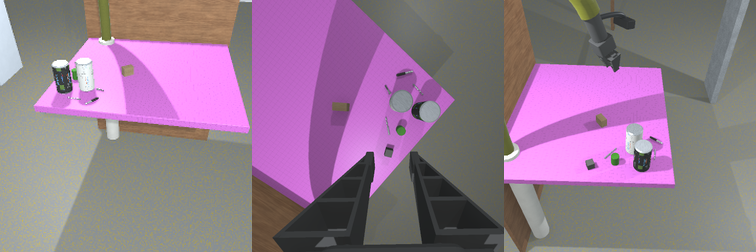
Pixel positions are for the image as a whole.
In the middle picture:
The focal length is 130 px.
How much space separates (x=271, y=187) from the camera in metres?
0.566

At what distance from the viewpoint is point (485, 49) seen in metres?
1.094

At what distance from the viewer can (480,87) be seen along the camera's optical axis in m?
1.138

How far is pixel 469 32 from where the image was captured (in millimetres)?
1083

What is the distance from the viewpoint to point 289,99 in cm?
51.9

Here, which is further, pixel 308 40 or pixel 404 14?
pixel 404 14

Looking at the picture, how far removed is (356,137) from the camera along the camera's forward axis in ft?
1.731

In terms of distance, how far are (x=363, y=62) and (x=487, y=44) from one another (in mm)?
1294

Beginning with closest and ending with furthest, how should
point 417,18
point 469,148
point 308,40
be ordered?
point 308,40 < point 417,18 < point 469,148

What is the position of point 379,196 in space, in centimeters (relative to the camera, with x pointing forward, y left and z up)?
(132.1, -2.6, -69.9)

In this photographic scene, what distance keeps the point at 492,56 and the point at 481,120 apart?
23.12 inches

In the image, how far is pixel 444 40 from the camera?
1.103m

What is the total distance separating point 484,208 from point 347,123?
1727mm

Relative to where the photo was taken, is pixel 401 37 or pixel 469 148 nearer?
pixel 401 37

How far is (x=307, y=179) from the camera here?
21.96 inches

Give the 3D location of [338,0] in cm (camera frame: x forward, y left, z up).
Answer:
(46.7, 12.9, 42.1)

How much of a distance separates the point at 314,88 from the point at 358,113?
178 millimetres
